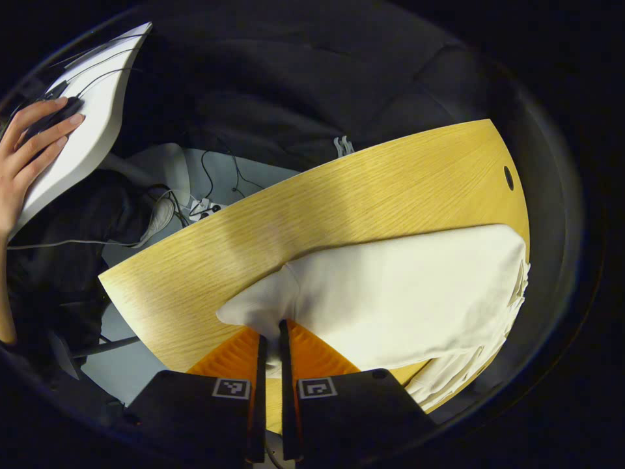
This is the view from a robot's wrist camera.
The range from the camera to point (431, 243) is 16 cm.
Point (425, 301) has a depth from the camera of 16 cm.
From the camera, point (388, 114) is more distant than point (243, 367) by 52 cm.
